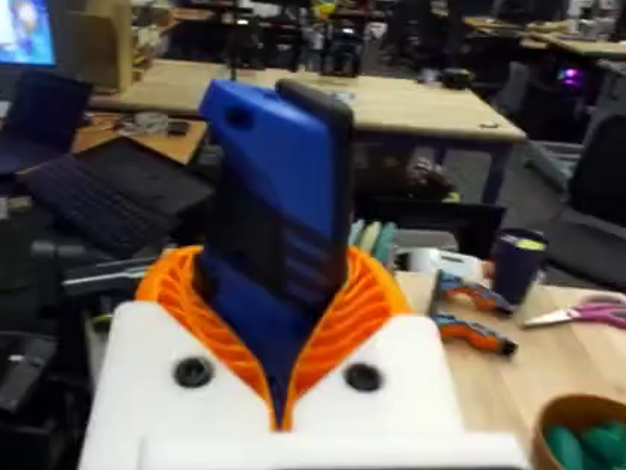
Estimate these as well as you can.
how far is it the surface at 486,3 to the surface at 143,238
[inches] approx 212.3in
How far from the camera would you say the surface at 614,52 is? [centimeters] I'd estimate 409.8cm.
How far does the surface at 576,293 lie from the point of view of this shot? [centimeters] I'd say 92.9cm.
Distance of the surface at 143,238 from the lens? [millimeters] The camera is 960mm from the surface at 143,238.
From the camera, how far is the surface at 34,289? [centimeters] 220.4cm from the camera.
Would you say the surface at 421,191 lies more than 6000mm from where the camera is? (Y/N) N
